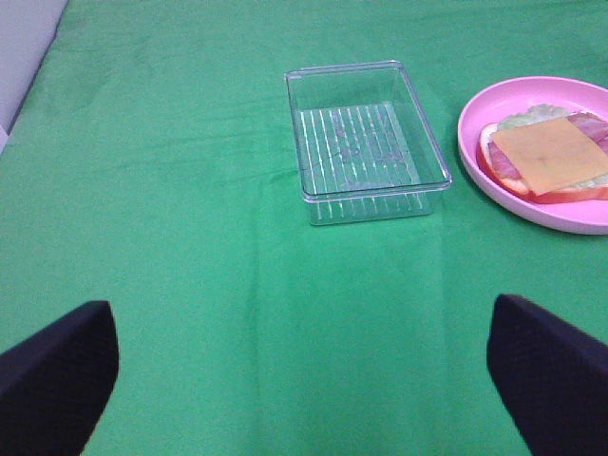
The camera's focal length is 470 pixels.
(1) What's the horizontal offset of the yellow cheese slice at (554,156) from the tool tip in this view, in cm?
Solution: Right 24.7cm
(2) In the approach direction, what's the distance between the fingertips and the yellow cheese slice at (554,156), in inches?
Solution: Around 13.2in
